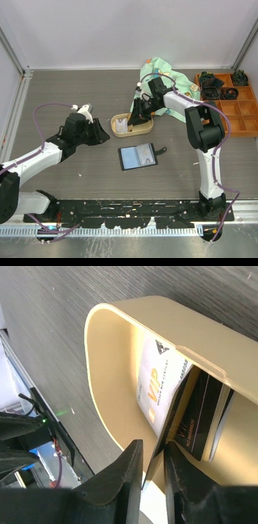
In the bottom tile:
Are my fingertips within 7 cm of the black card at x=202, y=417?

yes

